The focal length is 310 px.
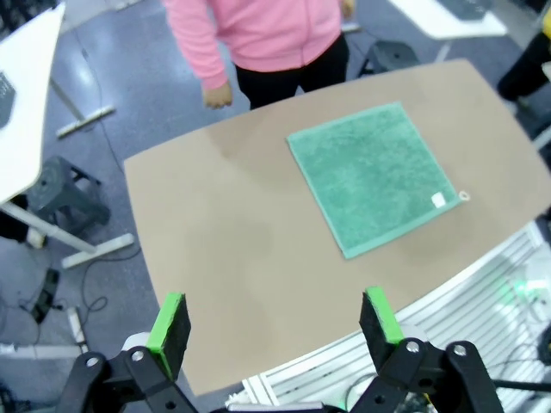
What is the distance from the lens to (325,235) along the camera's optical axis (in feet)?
2.225

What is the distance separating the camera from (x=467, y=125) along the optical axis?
2.591ft

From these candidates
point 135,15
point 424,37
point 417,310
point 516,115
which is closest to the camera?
point 417,310

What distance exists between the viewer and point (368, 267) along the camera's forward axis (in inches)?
25.64

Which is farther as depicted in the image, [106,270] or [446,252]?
[106,270]

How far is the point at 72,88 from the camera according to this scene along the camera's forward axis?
6.699ft

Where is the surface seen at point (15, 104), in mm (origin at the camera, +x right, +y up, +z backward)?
(-1014, 423, -865)

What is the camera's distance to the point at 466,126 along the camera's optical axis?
0.788 meters

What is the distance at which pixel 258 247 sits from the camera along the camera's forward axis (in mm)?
671

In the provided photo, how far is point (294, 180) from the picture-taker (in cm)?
72.6

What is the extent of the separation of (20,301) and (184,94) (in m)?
1.758

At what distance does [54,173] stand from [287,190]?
50.55 inches

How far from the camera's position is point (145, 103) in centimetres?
193.1

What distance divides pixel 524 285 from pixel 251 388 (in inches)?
33.86

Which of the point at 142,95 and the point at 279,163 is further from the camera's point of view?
the point at 142,95

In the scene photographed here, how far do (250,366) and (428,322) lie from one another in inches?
18.93

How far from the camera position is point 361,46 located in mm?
2094

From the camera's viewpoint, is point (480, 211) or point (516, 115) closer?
point (480, 211)

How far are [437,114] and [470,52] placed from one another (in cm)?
205.5

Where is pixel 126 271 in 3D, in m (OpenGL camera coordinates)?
(-0.788, -0.316, -1.523)

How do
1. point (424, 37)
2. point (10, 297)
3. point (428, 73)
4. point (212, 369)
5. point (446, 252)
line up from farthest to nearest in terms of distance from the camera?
point (424, 37) > point (10, 297) > point (428, 73) > point (446, 252) > point (212, 369)

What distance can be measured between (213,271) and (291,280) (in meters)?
0.166

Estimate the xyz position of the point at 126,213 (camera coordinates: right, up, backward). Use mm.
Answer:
(-846, -9, -1646)
